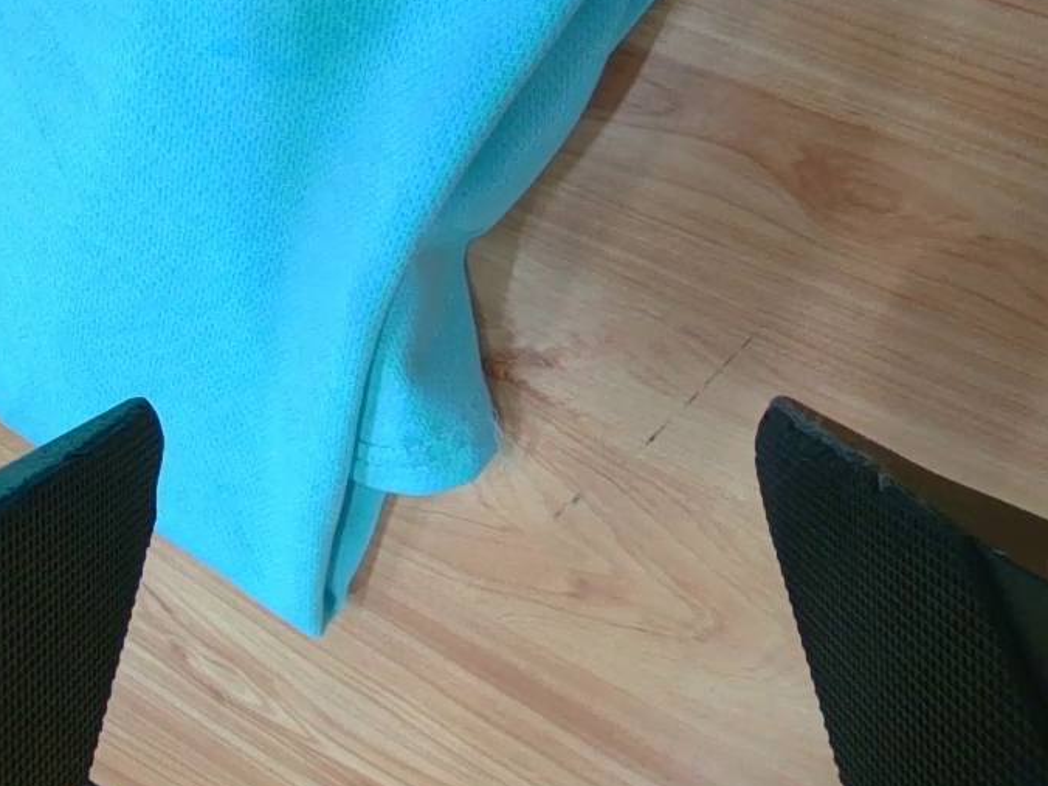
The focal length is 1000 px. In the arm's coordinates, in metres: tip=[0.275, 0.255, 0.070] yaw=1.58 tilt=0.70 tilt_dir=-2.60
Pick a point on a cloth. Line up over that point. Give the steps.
Cloth: at (132, 92)
Going straight down, the gripper lands at: (579, 306)
Error right in the picture ≈ -0.094 m
Error up in the picture ≈ 0.041 m
Picture right, in the arm's axes = (cos(yaw), sin(yaw)) = (cos(1.58), sin(1.58)) = (-0.009, 1.000)
Picture up, in the arm's axes = (-sin(yaw), cos(yaw)) = (-1.000, -0.009)
Move = error right · picture right + error up · picture up = -0.094 · (-0.009, 1.000) + 0.041 · (-1.000, -0.009) = (-0.040, -0.094) m
Goal = tip + move = (0.275, 0.255) + (-0.040, -0.094) = (0.235, 0.161) m
Length of the move = √((-0.040)² + (-0.094)²) = 0.102 m
Lined up before moving (within 0.02 m)? 0.102 ≥ 0.02, so no
